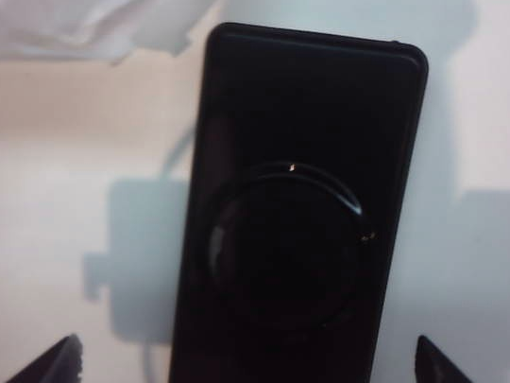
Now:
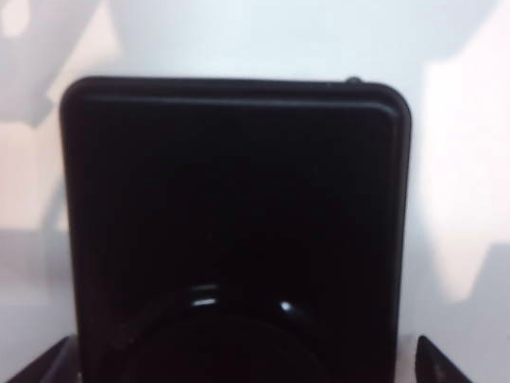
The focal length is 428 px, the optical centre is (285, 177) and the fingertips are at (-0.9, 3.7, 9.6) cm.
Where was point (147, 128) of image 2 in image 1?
[262, 56]
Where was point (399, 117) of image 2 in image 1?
[420, 67]
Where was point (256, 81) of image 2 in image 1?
[334, 33]
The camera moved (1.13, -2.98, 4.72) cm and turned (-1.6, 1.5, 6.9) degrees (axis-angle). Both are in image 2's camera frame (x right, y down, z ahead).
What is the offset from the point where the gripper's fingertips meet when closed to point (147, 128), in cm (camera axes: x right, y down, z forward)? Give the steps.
In image 1: (262, 56)
Lens distortion: small
Corrected for the turn = (262, 56) rotated by (1.6, -1.5, -6.9) degrees = (235, 47)
Disparity in x = 235 − 147 = 88 px
Pixels from centre = 235 − 285 = -50 px
Depth = (focal length × move right − pixels from centre × move ahead) / disparity = (428 × 1.13 − (-50) × 4.72) / 88 = (483.64 − (-236)) / 88 = 719.64 / 88 = 8.2 cm
Right of the camera = (x − centre x) × depth / focal length = (147 − 285) × 8.2 / 428 = -2.6 cm
Down from the camera = (y − centre y) × depth / focal length = (128 − 177) × 8.2 / 428 = -0.9 cm
From the fingertips = (right, down, depth) − fingertips = (-2.6, -0.9, 8.2) − (-0.9, 3.7, 9.6) = (-1.7, -4.6, -1.4) cm
If I closed now, would that point be between the fingertips? no
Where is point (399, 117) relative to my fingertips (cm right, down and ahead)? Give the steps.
In image 1: (420, 67)
Lens distortion: small
Corrected for the turn = (420, 67) rotated by (1.6, -1.5, -6.9) degrees = (394, 40)
Disparity in y = 40 − 117 = -77 px
Pixels from centre = 40 − 177 = -137 px
Depth = (focal length × move down − pixels from centre × move ahead) / disparity = (428 × (-2.98) − (-137) × 4.72) / (-77) = (-1275.44 − (-646.64)) / (-77) = -628.8 / (-77) = 8.2 cm
Right of the camera = (x − centre x) × depth / focal length = (399 − 285) × 8.2 / 428 = 2.2 cm
Down from the camera = (y − centre y) × depth / focal length = (117 − 177) × 8.2 / 428 = -1.1 cm
From the fingertips = (right, down, depth) − fingertips = (2.2, -1.1, 8.2) − (-0.9, 3.7, 9.6) = (3.1, -4.8, -1.4) cm
If I closed now, would that point be between the fingertips? no
